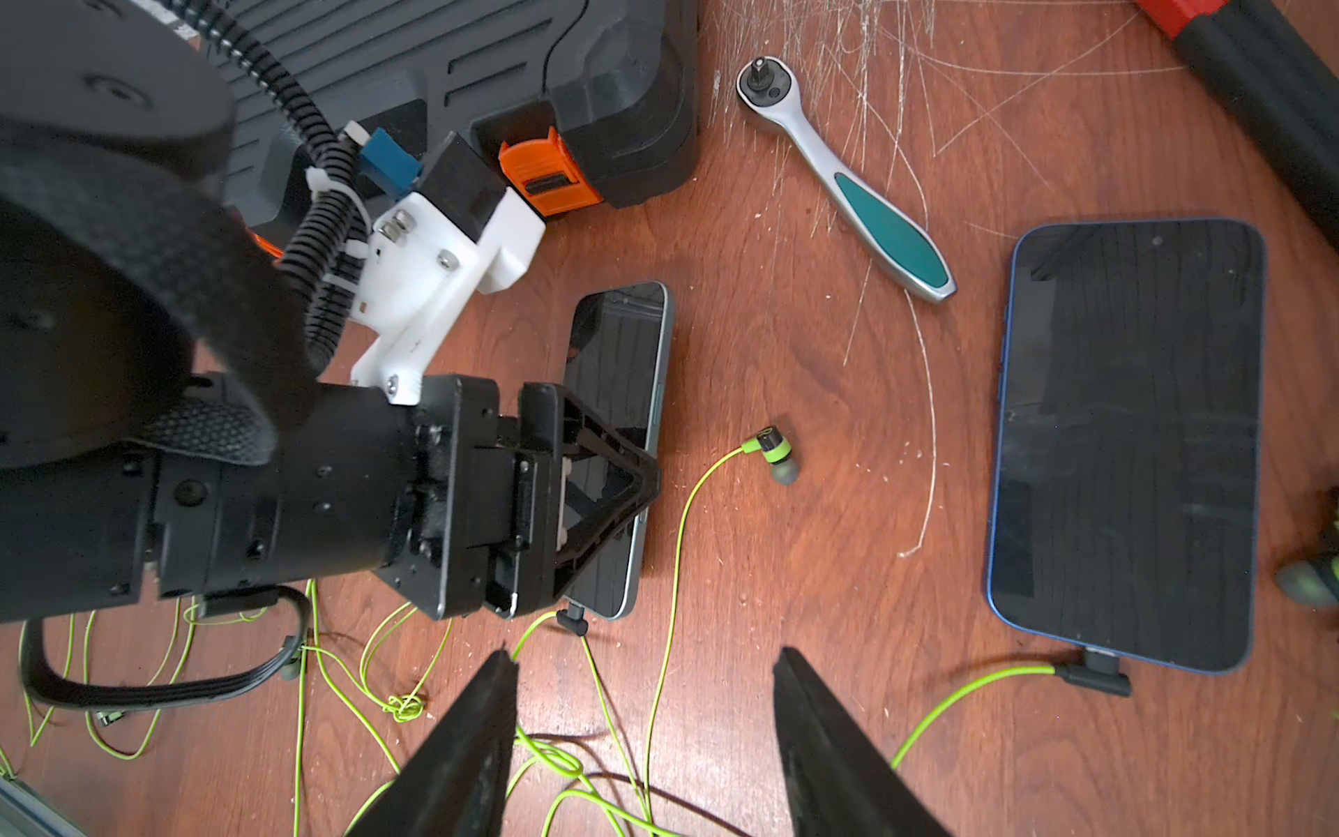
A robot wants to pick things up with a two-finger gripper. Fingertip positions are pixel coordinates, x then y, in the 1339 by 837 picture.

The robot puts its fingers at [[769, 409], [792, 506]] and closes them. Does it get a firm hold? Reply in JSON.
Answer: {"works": true}

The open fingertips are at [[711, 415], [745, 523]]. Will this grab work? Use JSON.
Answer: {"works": false, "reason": "misses"}

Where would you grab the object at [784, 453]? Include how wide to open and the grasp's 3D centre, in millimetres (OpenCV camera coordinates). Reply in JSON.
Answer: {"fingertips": [[745, 471], [815, 442]], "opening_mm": 34, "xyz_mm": [60, 19, 214]}

